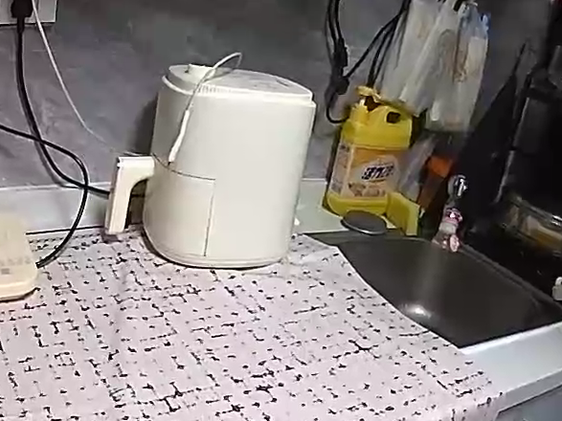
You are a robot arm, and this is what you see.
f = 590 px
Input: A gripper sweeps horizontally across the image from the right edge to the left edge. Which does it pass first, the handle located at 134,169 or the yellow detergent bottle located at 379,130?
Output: The yellow detergent bottle.
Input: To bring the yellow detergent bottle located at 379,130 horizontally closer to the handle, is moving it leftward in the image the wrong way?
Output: No.
